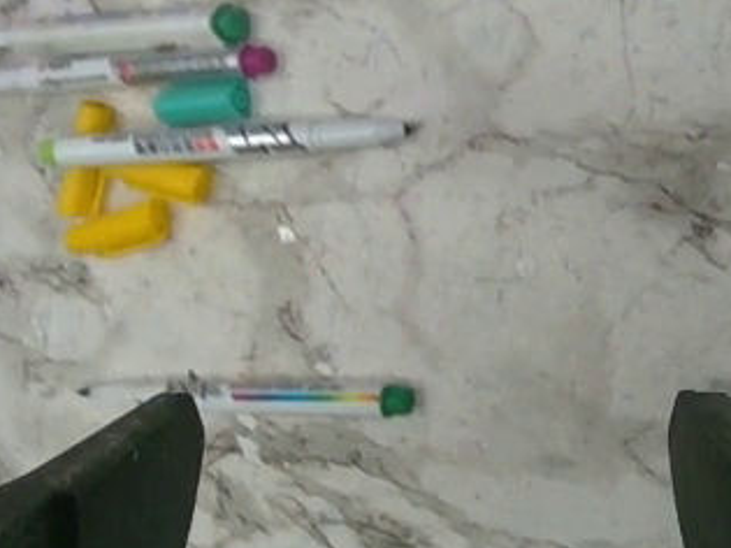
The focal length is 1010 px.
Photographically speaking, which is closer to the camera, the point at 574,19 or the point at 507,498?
the point at 574,19

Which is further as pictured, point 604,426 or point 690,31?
point 604,426

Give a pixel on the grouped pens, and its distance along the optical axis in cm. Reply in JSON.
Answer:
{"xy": [223, 142], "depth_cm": 31.9}

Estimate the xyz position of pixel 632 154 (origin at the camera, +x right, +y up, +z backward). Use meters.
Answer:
(0.074, 0.033, -0.272)

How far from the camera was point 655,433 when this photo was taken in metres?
0.28

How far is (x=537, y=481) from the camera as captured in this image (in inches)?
11.90

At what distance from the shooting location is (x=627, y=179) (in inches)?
10.77

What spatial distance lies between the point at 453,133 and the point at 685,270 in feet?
0.26

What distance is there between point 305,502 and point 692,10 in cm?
20.2

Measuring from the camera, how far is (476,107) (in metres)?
0.29

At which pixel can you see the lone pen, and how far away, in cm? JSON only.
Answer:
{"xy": [247, 398], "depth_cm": 33.9}

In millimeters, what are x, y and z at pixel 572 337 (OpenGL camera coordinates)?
(61, -19, -289)

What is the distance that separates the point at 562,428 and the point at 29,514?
0.715 feet

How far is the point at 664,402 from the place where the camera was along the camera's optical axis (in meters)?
0.28

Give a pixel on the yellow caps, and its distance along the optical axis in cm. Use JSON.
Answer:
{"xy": [119, 226], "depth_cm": 35.2}

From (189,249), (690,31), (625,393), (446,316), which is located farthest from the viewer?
(189,249)

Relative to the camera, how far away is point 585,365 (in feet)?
0.95

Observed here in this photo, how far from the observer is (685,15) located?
0.849ft

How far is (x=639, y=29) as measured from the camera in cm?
26.5

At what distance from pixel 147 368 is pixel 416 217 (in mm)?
122
